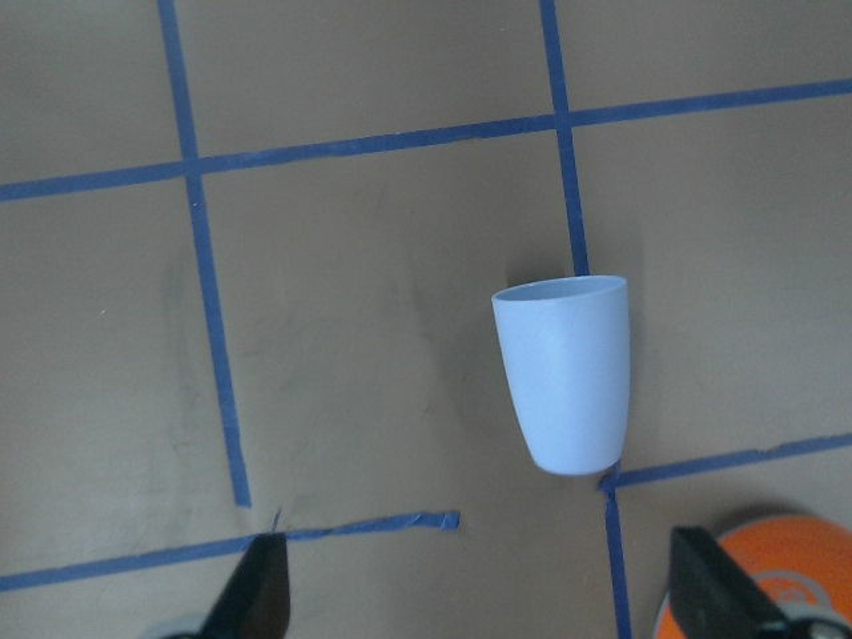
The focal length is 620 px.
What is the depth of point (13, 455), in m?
0.38
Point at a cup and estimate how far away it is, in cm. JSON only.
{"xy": [563, 329], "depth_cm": 32.7}
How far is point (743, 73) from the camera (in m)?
0.40
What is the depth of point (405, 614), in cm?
40.6
